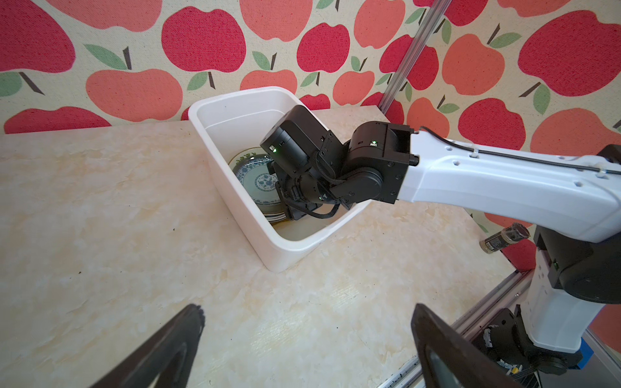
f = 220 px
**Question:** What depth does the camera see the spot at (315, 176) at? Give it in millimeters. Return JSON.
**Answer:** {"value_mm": 266}

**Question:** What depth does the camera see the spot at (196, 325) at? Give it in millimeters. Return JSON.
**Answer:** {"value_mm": 90}

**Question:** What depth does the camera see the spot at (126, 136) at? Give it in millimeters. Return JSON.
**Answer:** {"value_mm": 538}

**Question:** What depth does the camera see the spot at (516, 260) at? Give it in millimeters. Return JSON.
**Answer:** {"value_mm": 668}

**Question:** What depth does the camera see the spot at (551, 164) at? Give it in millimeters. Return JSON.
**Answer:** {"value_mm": 199}

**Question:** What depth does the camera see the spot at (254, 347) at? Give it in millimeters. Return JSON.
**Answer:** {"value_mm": 368}

